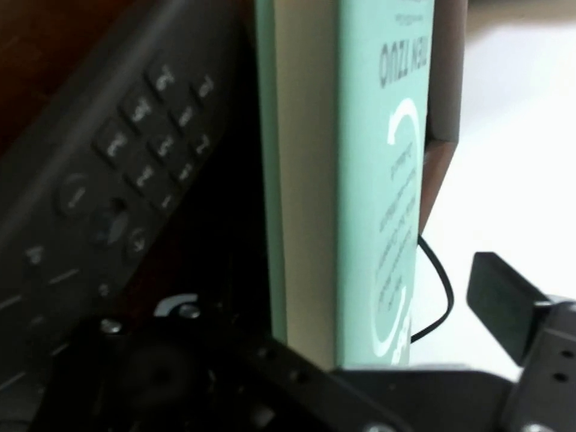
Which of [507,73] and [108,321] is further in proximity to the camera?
[507,73]

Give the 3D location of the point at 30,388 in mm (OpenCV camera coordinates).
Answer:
(-56, 38, 93)

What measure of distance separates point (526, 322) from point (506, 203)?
0.423 metres

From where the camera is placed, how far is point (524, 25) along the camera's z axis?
1.965 ft

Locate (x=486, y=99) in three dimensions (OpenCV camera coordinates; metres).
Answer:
(0.247, -0.146, 0.568)

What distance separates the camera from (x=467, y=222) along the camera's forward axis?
510mm

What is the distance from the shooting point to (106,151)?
0.092 meters

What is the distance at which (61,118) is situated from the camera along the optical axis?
8.6 centimetres

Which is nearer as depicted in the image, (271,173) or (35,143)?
(35,143)

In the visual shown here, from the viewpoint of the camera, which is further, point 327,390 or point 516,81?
point 516,81

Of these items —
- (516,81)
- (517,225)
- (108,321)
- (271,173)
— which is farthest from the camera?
(516,81)

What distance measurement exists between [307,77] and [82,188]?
0.061 meters

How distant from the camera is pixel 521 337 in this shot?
0.132 metres

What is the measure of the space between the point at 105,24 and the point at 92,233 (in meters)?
0.056

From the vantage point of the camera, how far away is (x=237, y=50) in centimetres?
12.2

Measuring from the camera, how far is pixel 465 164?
537 millimetres

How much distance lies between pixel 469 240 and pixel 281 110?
438 millimetres

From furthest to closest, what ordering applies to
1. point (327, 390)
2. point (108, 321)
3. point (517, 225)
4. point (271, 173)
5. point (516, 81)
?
point (516, 81)
point (517, 225)
point (271, 173)
point (108, 321)
point (327, 390)

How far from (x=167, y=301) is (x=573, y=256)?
466 mm

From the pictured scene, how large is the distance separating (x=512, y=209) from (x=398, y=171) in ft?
1.263

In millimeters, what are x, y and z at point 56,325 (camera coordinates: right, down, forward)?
(-51, 24, 95)

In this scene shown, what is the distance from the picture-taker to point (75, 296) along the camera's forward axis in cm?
9.7

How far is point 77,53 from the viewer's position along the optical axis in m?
0.107
